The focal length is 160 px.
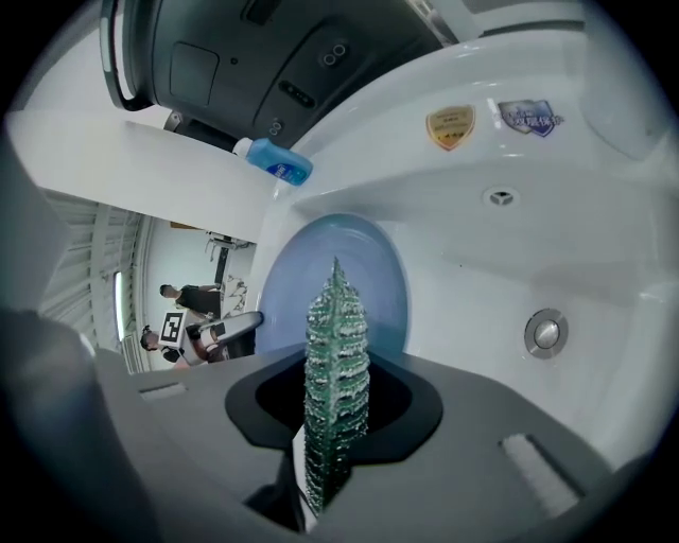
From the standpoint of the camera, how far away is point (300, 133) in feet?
1.104

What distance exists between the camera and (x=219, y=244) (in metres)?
0.779

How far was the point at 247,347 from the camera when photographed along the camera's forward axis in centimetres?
23.5

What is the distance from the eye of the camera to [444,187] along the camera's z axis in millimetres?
98

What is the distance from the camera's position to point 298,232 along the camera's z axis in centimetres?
23.1

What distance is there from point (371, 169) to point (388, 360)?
0.150 meters

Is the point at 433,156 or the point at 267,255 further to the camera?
the point at 267,255

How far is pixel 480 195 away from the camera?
0.085m

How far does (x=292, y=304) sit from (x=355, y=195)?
175 mm

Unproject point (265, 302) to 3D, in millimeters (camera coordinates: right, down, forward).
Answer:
(-130, 63, 257)

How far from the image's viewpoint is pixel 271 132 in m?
0.332

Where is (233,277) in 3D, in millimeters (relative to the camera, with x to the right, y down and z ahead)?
(-519, 54, 691)

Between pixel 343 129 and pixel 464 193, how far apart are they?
0.160 metres

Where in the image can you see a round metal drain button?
(545, 331)

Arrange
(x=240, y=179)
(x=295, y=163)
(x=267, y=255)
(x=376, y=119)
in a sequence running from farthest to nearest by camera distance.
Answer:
(x=240, y=179) → (x=267, y=255) → (x=295, y=163) → (x=376, y=119)

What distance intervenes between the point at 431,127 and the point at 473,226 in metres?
0.085

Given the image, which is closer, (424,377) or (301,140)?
(424,377)

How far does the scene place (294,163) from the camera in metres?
0.204
